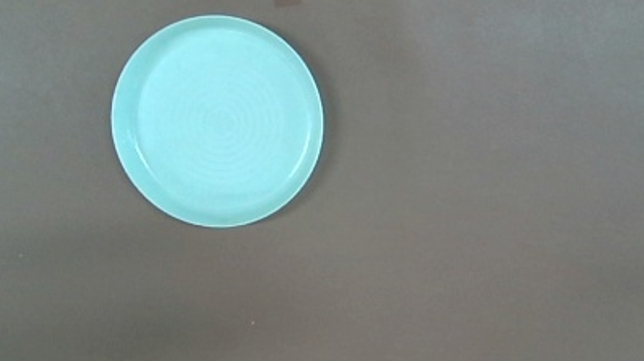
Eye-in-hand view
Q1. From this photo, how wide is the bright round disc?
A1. 185 millimetres.

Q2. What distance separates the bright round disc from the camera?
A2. 561 millimetres.

